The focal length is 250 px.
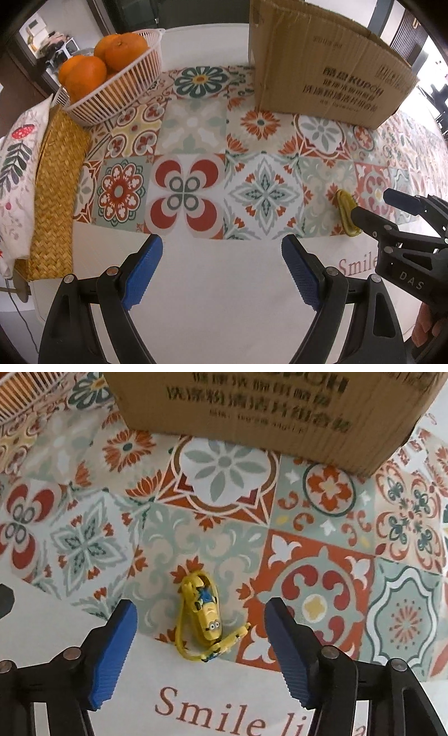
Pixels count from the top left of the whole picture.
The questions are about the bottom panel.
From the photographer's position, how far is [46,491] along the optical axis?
0.196 meters

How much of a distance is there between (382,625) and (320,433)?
0.154 m

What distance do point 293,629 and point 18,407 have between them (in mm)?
405

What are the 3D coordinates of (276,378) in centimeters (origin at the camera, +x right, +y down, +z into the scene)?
(3.5, -10.4, 12.2)

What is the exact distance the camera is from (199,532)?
0.185m

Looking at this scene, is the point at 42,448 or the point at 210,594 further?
the point at 42,448

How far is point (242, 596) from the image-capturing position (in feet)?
0.571

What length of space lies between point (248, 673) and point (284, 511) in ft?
0.400

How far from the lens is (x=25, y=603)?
0.170 m

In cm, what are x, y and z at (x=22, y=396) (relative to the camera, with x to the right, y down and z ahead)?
(-26.7, -20.9, 20.5)

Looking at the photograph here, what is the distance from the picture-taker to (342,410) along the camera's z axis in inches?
5.20

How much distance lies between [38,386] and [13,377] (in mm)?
49

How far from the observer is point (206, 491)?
0.636ft

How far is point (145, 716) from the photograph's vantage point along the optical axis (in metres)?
0.151

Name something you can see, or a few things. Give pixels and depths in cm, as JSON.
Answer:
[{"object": "patterned tile-print cloth", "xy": [318, 584], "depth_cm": 17.5}]

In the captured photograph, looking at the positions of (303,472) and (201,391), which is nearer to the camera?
(201,391)

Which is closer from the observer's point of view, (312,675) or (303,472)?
(312,675)

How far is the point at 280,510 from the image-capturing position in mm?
189
